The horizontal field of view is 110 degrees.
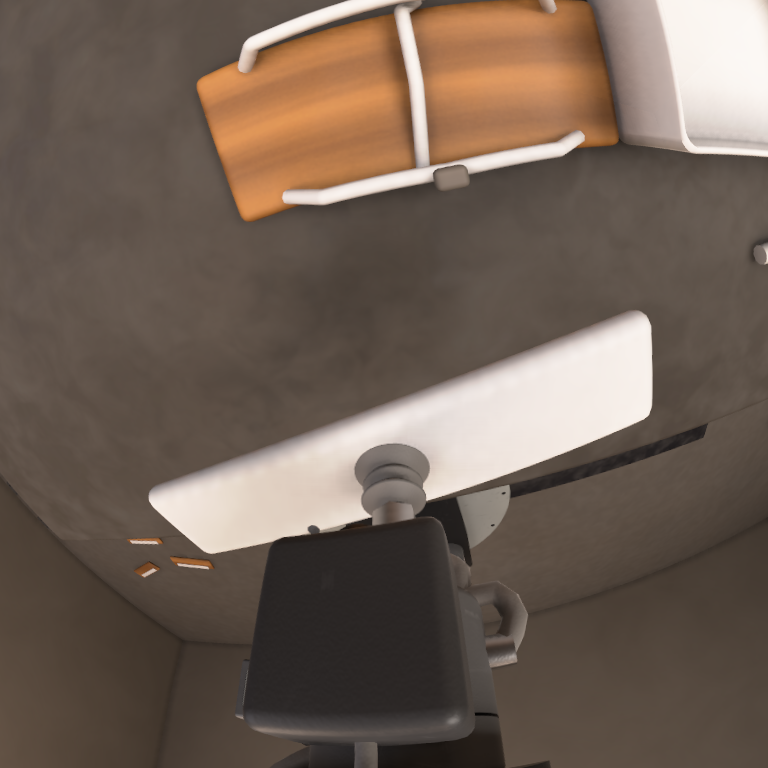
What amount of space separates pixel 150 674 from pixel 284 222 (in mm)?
2460

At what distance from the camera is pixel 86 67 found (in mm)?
137

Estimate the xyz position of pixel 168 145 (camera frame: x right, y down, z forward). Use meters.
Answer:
(-0.122, -0.135, 0.176)

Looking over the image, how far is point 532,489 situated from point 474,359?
980 mm

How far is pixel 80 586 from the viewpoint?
1346 mm

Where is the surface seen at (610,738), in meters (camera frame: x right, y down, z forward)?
(0.947, 1.483, 1.004)

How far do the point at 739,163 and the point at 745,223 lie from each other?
0.156 feet

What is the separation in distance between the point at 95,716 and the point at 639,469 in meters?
2.524

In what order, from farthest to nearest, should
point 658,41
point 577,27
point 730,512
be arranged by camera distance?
point 730,512 > point 577,27 > point 658,41

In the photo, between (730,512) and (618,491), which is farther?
(730,512)

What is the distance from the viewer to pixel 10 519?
1.088m

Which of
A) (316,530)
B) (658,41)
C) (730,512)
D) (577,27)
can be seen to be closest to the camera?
(316,530)

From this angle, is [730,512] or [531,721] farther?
[730,512]

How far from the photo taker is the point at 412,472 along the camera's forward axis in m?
0.120

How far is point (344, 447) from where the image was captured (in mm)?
123

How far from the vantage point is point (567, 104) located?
0.523 ft

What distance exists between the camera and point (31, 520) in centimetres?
120.1

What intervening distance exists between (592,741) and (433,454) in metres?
1.924

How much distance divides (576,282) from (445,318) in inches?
3.51

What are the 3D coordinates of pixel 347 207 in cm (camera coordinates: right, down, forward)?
(-2.0, -9.7, 20.4)

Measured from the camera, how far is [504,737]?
3.857 feet

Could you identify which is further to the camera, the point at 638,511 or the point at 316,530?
the point at 638,511

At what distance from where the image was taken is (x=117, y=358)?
0.250 metres
